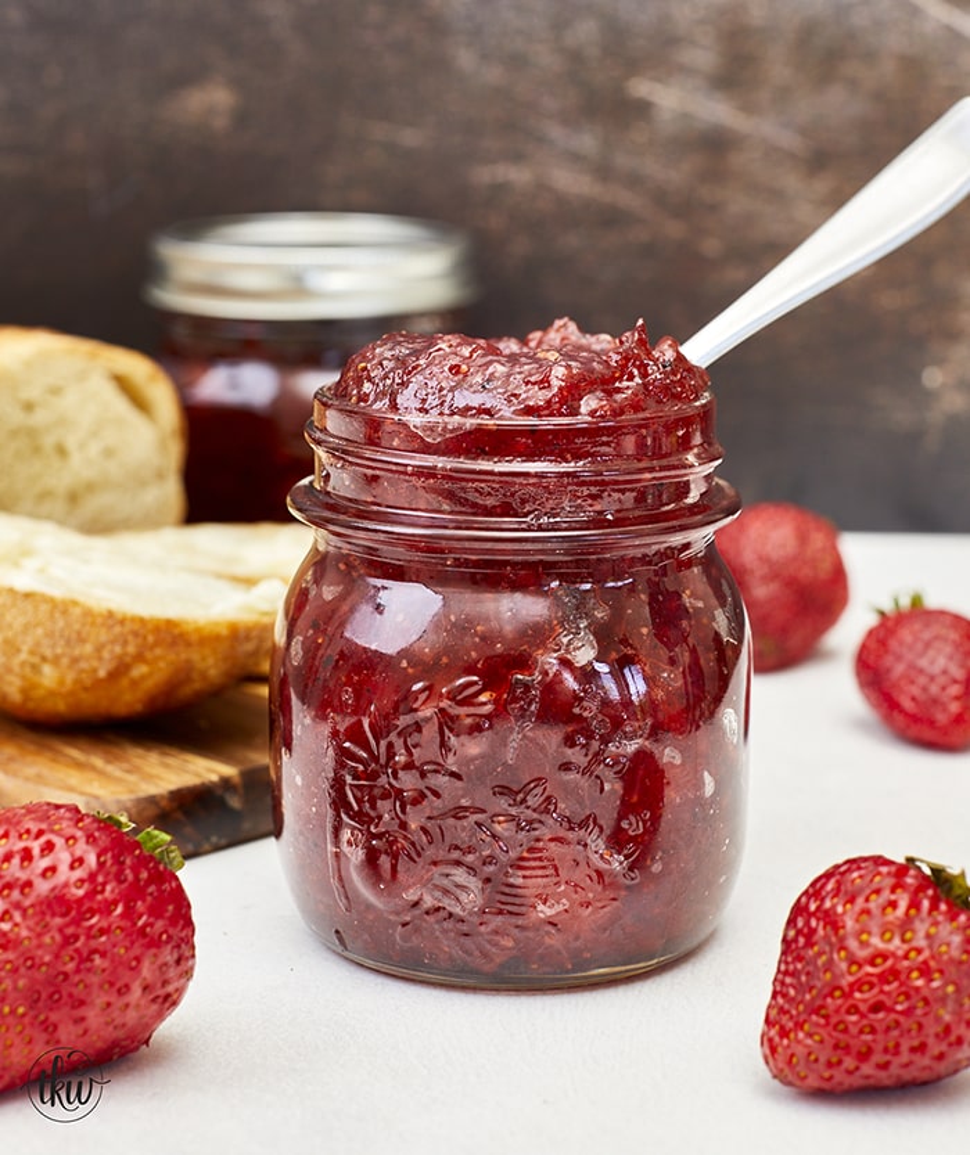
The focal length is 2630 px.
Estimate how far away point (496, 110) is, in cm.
67.8
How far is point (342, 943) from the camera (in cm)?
40.9
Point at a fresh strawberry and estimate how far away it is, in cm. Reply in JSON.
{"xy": [786, 578], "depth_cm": 54.8}
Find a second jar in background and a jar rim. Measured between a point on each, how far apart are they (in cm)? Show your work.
Second jar in background: at (284, 331), depth ~ 59.9 cm
Jar rim: at (311, 265), depth ~ 60.0 cm
Offset in the image plane ~ 1.6 cm
Depth offset = 60.0 - 59.9 = 0.1 cm
Total distance = sqrt(offset in the image plane**2 + depth offset**2) = sqrt(1.6**2 + 0.1**2) = 1.6 cm
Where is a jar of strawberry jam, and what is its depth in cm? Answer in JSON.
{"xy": [514, 664], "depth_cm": 38.8}
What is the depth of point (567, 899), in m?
0.392
